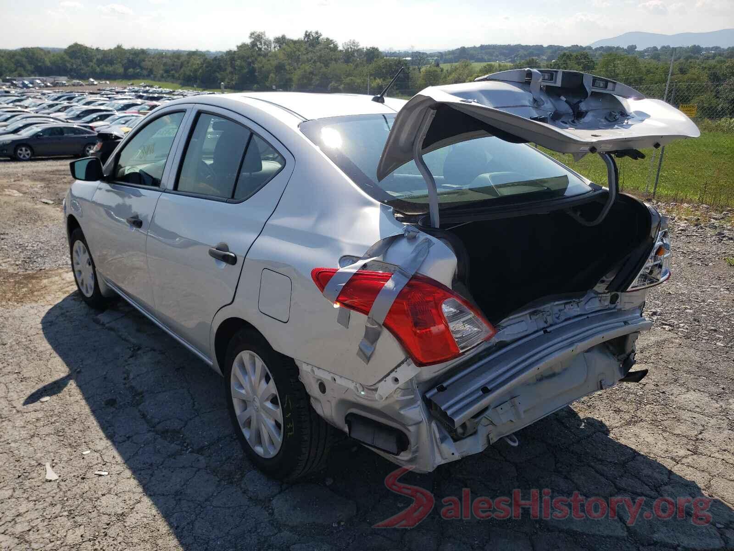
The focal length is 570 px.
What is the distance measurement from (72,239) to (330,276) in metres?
4.01

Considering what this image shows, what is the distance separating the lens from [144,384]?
3.90 m

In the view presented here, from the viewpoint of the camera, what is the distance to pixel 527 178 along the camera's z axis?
312 cm

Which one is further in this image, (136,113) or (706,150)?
(136,113)

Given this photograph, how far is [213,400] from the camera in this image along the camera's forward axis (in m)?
3.67

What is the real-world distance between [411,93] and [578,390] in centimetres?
1579

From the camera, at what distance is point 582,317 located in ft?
8.84

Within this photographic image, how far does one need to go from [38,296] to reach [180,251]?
3429 millimetres

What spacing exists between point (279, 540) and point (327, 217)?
1.42m

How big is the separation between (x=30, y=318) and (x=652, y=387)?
5.14m

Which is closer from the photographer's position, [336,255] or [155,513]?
[336,255]

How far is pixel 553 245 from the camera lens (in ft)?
9.89

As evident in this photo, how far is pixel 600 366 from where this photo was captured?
2.78 meters

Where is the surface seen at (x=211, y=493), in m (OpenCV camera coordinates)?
(-0.77, 1.08, 2.81)

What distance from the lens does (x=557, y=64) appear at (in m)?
14.3

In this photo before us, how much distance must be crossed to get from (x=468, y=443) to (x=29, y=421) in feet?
9.06

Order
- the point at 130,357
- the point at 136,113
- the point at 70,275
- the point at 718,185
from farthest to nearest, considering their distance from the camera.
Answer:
1. the point at 136,113
2. the point at 718,185
3. the point at 70,275
4. the point at 130,357

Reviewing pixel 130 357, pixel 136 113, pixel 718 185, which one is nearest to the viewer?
pixel 130 357

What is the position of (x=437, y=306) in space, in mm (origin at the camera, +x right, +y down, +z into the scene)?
(253, 109, 2023)

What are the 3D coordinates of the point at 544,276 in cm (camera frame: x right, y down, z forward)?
(88, 0, 281)

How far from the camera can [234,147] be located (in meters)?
3.10

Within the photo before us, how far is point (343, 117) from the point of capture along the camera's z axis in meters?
3.03

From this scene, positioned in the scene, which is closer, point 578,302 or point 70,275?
point 578,302
